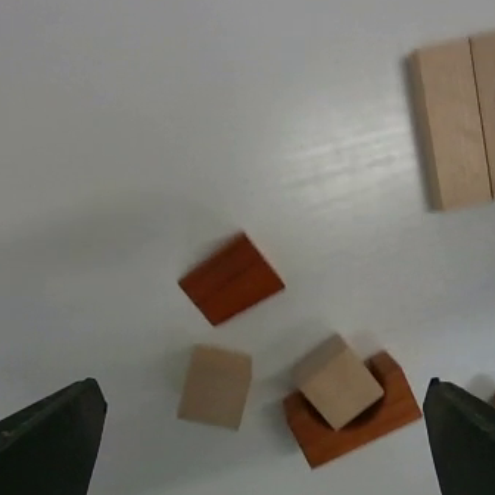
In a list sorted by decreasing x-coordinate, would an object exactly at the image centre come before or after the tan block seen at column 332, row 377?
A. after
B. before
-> A
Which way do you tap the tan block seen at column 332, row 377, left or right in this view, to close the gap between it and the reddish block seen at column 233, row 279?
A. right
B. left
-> B
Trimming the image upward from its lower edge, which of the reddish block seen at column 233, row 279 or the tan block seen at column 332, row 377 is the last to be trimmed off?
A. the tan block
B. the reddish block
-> B
